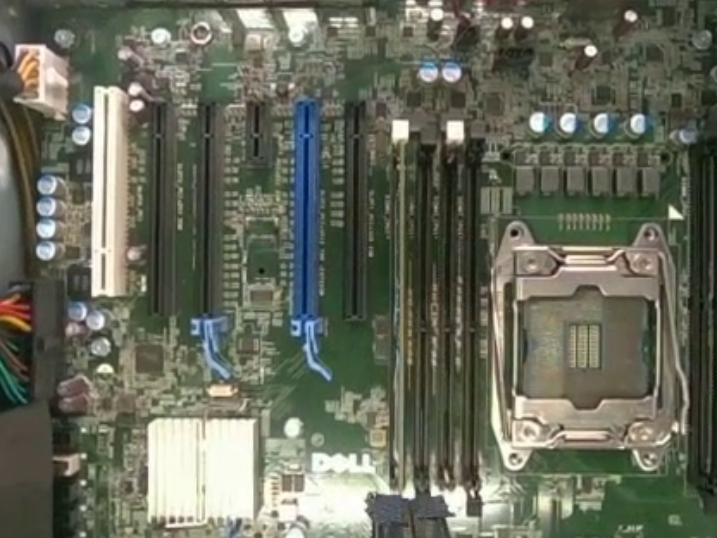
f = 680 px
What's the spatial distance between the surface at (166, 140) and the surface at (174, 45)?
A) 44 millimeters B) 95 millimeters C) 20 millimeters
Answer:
A) 44 millimeters
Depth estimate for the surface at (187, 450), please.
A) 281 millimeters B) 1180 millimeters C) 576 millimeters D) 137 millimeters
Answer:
A) 281 millimeters
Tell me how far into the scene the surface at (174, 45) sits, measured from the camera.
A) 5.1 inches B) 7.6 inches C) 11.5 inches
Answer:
C) 11.5 inches
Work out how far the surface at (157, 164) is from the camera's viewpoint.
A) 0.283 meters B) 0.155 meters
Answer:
A) 0.283 meters
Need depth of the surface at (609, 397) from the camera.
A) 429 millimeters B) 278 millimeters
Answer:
B) 278 millimeters
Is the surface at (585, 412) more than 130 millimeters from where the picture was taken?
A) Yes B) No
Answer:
A) Yes
